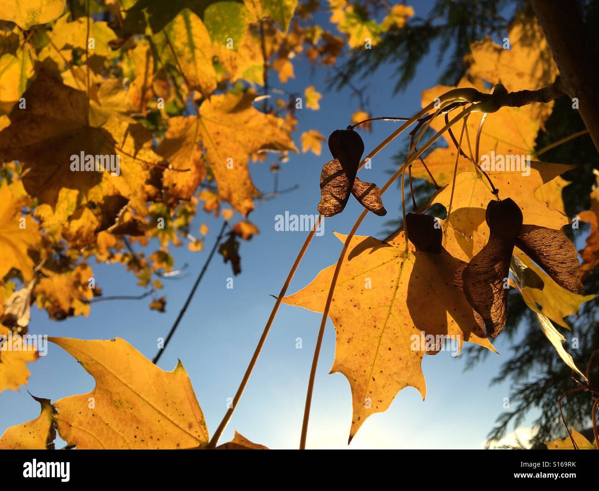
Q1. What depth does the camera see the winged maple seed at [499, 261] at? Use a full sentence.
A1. The winged maple seed at [499, 261] is at a depth of 5.5 in.

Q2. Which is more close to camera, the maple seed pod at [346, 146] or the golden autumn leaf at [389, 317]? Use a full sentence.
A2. Between the maple seed pod at [346, 146] and the golden autumn leaf at [389, 317], the one more in the foreground is the maple seed pod.

